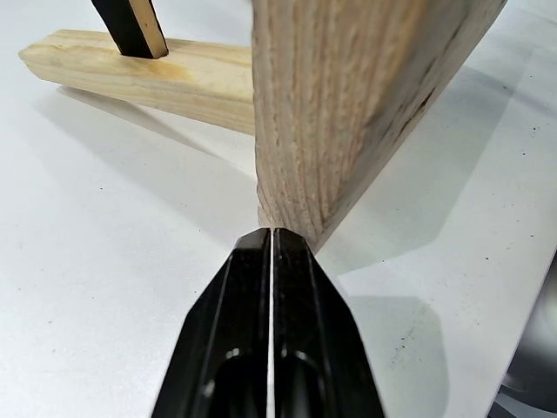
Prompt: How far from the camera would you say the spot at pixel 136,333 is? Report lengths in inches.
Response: I'd say 4.8 inches.

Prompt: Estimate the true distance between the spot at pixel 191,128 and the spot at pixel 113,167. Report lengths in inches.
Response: About 2.2 inches, straight-line.

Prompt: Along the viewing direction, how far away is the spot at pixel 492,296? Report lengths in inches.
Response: Around 5.1 inches.

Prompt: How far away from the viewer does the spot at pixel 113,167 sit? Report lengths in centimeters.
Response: 16.5 centimeters from the camera.

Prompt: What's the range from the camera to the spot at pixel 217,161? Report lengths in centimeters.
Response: Around 16.8 centimeters.

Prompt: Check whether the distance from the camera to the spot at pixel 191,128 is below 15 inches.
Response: yep

